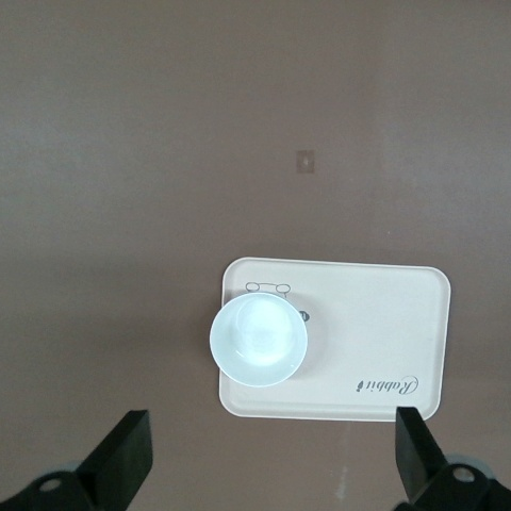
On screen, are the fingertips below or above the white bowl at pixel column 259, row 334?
Below.

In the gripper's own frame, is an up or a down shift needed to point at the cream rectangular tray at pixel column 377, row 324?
Down.

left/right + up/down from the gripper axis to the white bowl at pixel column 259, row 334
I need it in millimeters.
Left: 46 millimetres and down: 69 millimetres.

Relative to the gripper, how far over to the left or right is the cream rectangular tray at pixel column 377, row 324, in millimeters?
Right: 113 millimetres.

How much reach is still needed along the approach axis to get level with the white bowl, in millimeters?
376 millimetres.

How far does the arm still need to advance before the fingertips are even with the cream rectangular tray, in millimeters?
397 millimetres.

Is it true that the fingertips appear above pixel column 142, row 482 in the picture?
Yes.

